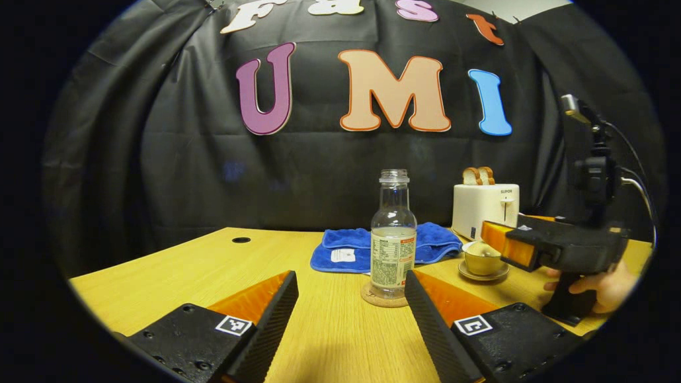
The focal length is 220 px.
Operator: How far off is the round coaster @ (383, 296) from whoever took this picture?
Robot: 10.6 inches
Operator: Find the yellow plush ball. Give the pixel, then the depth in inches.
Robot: This photo doesn't show any yellow plush ball.
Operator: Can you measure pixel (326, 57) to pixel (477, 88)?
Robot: 21.1 inches
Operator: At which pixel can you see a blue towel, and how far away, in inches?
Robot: (352, 251), 18.3 inches
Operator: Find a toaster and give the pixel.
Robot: (485, 210)
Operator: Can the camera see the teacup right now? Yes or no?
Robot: Yes
